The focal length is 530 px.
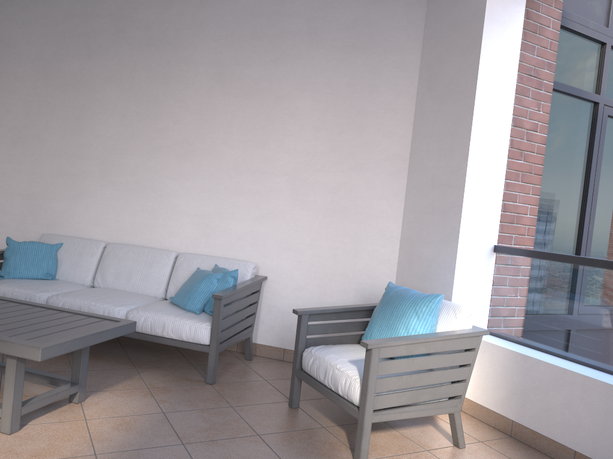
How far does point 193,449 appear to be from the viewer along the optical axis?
8.35 feet

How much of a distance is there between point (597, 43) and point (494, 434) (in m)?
3.28

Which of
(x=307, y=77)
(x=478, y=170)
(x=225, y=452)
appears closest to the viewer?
(x=225, y=452)

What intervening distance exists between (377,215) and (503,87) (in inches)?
48.3

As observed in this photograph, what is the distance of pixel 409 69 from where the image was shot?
390 cm

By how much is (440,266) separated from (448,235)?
0.22 metres

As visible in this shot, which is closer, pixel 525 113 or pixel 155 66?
pixel 525 113

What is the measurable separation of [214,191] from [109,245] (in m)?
0.98

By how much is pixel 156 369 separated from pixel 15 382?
124cm

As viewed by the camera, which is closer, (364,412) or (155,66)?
(364,412)

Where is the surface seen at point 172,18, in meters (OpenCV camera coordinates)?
(-1.12, -1.77, 4.45)

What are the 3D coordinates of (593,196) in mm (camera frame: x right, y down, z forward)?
(2421, -280, 4478)

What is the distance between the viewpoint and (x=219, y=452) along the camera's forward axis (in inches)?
99.9

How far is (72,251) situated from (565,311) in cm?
374

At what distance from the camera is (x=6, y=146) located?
4949 millimetres

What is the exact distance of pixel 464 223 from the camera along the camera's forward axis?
342 centimetres

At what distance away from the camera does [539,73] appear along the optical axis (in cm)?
364

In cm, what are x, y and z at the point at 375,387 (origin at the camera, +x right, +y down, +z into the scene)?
(33, 77, 257)

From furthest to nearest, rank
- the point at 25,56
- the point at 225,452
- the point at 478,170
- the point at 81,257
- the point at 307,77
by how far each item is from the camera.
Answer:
the point at 25,56
the point at 81,257
the point at 307,77
the point at 478,170
the point at 225,452

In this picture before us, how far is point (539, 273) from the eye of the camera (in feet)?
10.7

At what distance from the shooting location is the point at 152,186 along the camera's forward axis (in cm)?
451

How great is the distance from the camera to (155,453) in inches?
97.0

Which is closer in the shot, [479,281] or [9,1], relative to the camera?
[479,281]
